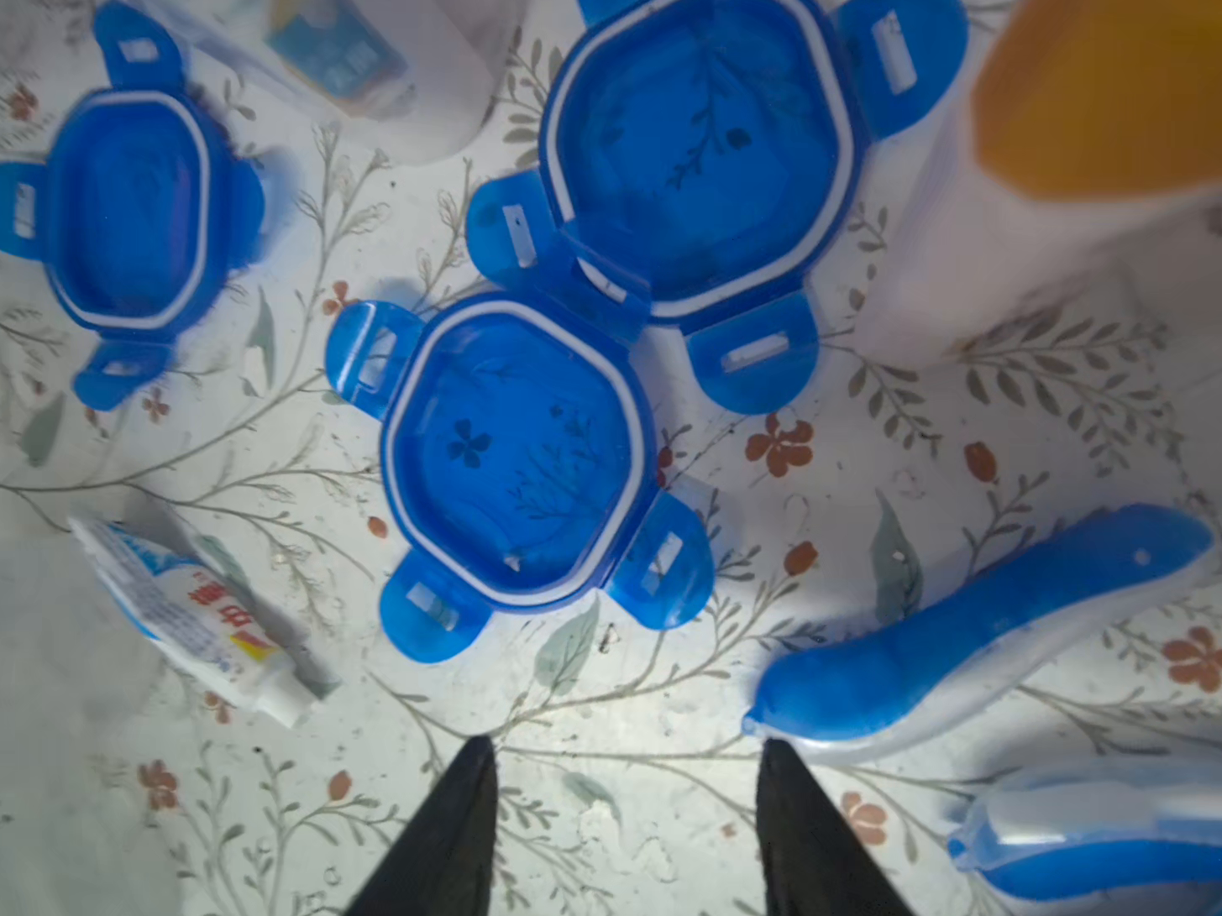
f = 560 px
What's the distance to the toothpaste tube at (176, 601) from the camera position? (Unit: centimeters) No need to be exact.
Approximately 19 cm.
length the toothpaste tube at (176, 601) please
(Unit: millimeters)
Approximately 96 mm.
